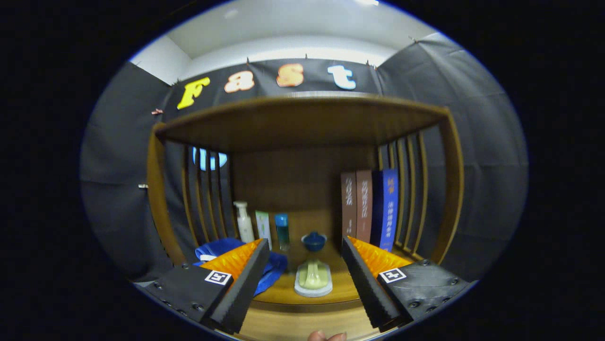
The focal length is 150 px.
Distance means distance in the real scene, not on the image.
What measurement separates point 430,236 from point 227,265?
37.91 inches

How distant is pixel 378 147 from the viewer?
493 mm

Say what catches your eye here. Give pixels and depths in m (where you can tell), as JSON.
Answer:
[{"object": "wooden countertop", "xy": [283, 290], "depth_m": 0.234}, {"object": "lighter wooden band", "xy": [293, 324]}, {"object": "green-and-white tube", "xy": [263, 227], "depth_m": 0.417}, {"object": "blue cloth", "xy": [275, 267], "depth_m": 0.279}, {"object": "small grey dish", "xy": [312, 291], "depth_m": 0.209}, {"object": "small blue lidded bowl", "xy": [314, 240], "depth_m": 0.406}]

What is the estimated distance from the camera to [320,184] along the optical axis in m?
0.51

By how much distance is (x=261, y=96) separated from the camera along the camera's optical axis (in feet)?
2.86

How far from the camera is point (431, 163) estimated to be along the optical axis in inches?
24.85

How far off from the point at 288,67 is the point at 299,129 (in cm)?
103.4

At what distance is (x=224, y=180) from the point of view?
492 mm

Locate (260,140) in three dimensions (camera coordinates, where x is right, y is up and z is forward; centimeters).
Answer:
(-11.4, 10.4, 36.9)

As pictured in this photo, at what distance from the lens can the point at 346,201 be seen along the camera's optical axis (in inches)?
13.85

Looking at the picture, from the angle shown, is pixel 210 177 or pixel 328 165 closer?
pixel 210 177

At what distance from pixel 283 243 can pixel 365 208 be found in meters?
0.26

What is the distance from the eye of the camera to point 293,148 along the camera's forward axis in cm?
50.1

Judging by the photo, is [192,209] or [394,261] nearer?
[394,261]

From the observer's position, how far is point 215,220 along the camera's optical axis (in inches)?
14.76

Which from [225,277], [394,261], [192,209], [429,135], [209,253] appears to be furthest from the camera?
[429,135]

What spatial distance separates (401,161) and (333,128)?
22.0 centimetres

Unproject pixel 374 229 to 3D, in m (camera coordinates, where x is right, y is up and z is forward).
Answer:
(0.184, -0.164, 0.368)
